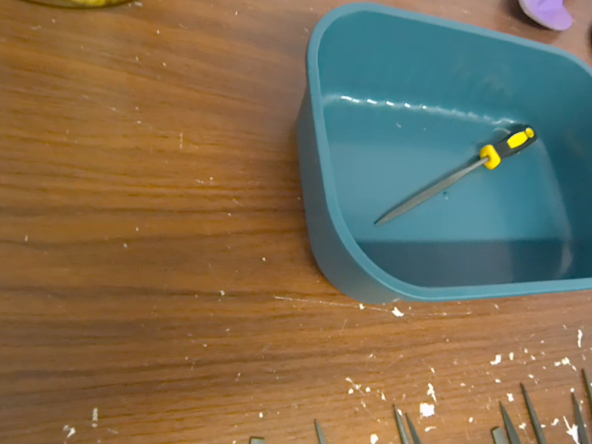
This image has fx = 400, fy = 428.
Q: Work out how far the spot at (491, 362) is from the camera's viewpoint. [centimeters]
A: ~25.8 cm.
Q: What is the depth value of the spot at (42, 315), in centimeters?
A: ~20.3 cm.
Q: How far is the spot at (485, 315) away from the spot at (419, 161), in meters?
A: ~0.114 m.
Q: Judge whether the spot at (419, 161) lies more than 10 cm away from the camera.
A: Yes.
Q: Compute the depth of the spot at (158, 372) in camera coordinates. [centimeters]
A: ~20.7 cm.
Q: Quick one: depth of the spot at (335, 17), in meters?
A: ~0.229 m.
